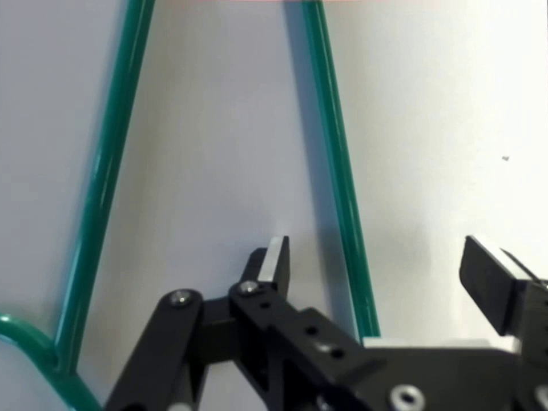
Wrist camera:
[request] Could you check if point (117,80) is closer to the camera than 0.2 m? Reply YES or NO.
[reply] YES
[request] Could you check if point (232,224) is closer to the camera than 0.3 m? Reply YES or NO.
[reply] YES
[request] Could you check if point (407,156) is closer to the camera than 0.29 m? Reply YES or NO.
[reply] YES
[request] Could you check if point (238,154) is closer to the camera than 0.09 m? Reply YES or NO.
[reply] NO
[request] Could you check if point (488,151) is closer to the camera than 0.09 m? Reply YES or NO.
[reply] NO
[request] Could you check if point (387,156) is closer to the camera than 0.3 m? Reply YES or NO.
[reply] YES
